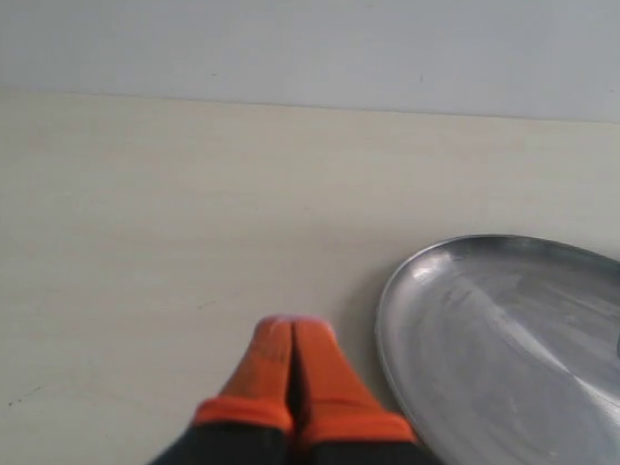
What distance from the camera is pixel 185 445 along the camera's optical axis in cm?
7.1

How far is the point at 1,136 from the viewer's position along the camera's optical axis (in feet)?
1.74

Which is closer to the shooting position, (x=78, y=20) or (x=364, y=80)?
(x=78, y=20)

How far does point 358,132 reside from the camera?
0.62 meters

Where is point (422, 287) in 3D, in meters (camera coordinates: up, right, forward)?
(-0.040, 0.082, 0.401)

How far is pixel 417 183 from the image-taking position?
21.21 inches

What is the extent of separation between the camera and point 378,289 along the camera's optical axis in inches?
15.98

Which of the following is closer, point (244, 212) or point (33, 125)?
point (244, 212)

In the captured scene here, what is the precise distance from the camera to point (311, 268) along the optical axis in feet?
1.37

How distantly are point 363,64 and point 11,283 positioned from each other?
446 millimetres

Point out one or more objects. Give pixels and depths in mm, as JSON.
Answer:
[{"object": "steel plate", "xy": [515, 354], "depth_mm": 362}]

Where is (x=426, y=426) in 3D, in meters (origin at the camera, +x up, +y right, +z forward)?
(-0.106, 0.064, 0.305)

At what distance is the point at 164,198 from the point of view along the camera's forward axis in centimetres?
47.3

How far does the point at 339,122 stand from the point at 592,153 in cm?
28.9

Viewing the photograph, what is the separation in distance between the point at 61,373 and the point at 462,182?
0.40 metres

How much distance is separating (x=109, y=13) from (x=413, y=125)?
0.36 m

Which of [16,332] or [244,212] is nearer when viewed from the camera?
[16,332]

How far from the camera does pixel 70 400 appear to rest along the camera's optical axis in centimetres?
30.7
